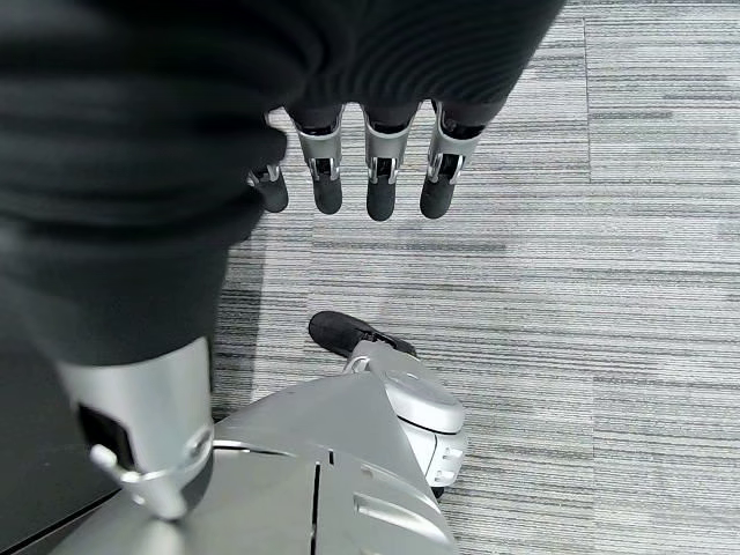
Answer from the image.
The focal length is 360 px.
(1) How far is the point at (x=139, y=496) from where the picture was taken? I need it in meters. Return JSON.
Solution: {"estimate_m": 0.09}
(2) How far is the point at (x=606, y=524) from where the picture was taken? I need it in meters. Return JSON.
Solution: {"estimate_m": 0.51}
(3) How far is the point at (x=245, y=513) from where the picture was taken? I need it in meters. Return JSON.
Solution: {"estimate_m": 0.10}
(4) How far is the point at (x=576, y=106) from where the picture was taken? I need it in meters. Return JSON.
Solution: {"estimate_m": 0.58}
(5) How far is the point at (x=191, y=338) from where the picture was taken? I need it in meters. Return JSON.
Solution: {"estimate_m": 0.07}
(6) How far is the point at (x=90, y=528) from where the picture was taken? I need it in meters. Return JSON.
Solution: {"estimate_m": 0.10}
